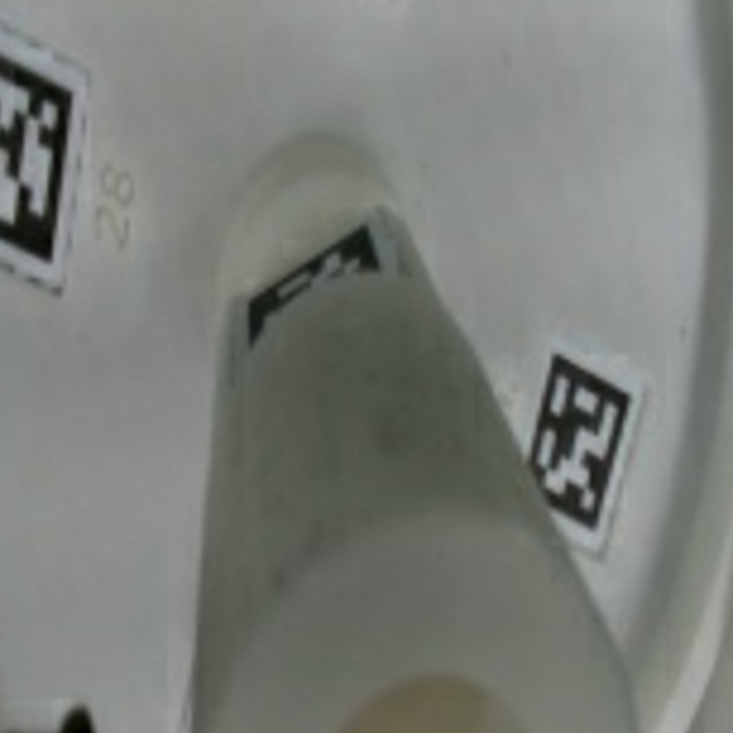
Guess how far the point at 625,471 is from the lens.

17.9 centimeters

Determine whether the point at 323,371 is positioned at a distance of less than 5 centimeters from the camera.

No

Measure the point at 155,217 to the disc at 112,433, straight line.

2.8 centimeters

